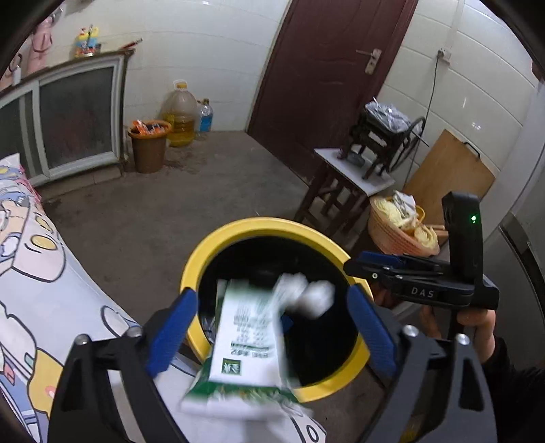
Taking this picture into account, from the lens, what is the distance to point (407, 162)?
912mm

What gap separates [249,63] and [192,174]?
3.769 ft

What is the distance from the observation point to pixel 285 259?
0.370 meters

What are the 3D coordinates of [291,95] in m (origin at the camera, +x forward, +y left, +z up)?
(1.358, -0.144, 1.056)

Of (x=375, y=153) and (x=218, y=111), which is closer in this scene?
(x=375, y=153)

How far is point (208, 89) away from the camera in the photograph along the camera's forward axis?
4.480ft

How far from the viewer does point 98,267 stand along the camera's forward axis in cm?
60.5

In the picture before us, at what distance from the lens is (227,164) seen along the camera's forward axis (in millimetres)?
1377

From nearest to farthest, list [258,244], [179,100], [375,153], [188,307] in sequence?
[188,307]
[258,244]
[375,153]
[179,100]

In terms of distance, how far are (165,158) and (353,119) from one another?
122.3cm

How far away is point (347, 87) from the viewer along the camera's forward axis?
3.281ft

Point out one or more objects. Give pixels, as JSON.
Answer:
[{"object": "blurred green-and-white glossy wrapper", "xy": [245, 340]}]

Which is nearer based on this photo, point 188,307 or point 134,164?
point 188,307

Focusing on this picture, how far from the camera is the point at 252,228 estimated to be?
0.316 metres

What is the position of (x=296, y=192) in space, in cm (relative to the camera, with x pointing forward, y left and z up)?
(140.0, -16.2, 27.6)

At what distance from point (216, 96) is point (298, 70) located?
711 mm

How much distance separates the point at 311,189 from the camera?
3.246ft

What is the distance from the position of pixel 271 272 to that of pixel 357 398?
683 mm
